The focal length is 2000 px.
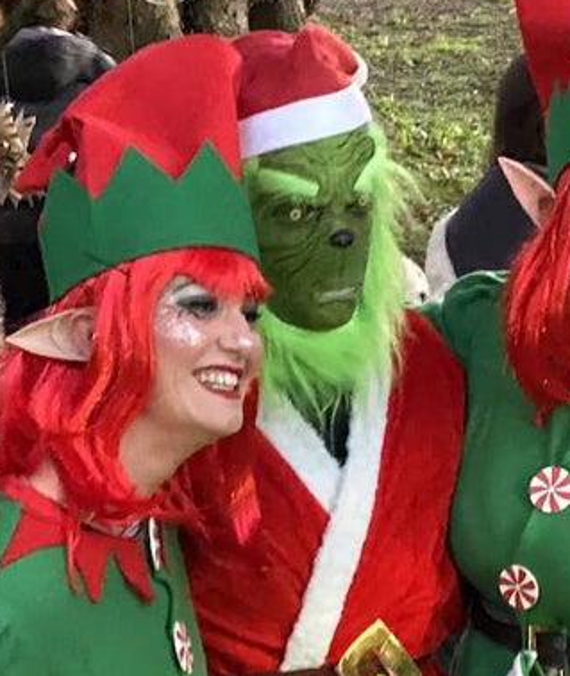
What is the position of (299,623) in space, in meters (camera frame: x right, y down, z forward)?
(0.01, 0.30, 2.11)

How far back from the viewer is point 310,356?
2.12 meters

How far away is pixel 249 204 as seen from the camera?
203 cm

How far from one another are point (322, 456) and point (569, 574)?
0.29 m

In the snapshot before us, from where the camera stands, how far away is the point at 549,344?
84.0 inches

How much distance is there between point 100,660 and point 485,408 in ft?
1.94

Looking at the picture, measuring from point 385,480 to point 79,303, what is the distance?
0.43 metres

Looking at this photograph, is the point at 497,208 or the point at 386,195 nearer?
the point at 386,195

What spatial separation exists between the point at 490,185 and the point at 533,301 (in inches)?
41.2

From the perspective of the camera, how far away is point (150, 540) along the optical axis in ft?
6.38

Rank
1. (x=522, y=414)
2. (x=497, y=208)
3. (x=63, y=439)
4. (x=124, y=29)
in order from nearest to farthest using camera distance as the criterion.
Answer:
1. (x=63, y=439)
2. (x=522, y=414)
3. (x=497, y=208)
4. (x=124, y=29)

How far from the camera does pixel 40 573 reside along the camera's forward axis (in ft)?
6.02

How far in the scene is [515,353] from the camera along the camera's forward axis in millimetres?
2160

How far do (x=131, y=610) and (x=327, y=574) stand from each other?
29 centimetres

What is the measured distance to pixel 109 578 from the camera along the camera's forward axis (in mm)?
1879

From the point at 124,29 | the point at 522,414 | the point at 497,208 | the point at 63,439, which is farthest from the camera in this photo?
the point at 124,29

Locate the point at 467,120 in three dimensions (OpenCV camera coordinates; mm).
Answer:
(753, -893, 8331)

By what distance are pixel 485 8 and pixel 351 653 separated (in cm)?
904

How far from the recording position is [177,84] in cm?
195

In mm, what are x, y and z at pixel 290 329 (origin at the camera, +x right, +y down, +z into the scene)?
(6, -8, 2122)

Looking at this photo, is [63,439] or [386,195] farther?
[386,195]

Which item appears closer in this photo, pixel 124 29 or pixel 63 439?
pixel 63 439

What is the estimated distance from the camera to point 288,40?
7.07 ft
